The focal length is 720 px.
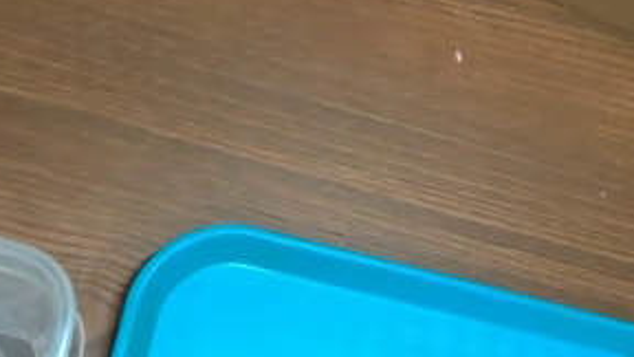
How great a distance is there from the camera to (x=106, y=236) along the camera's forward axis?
1.062 ft

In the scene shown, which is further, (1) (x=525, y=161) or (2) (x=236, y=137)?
(1) (x=525, y=161)

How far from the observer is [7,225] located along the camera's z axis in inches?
12.32

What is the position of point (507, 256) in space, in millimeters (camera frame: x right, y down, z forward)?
(102, 42, 383)

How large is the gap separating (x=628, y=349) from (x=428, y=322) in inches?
4.46

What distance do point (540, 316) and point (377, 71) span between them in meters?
0.157

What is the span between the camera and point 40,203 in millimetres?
321

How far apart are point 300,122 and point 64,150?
0.118m

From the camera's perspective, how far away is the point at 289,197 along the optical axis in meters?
0.358

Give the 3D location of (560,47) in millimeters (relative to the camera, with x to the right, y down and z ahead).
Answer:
(151, -81, 448)

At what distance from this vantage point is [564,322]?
364 millimetres

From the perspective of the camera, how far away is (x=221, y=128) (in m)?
0.360

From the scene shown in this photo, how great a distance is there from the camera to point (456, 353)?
350mm

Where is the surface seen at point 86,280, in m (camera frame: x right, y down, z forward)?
(-0.102, 0.045, 0.314)

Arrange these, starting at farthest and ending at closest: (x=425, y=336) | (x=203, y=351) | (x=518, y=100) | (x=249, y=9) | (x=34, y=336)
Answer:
(x=518, y=100) > (x=249, y=9) > (x=425, y=336) > (x=203, y=351) > (x=34, y=336)

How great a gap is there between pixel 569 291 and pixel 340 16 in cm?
19.8

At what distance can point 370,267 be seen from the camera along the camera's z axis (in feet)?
1.116

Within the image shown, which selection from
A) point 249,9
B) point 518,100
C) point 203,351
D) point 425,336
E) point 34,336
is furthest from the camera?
point 518,100

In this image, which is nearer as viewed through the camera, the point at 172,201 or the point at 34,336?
the point at 34,336

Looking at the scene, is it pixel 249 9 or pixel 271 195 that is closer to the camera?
pixel 271 195

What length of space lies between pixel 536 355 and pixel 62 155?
0.253m

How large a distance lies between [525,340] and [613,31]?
22.3 cm

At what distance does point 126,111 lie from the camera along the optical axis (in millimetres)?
349
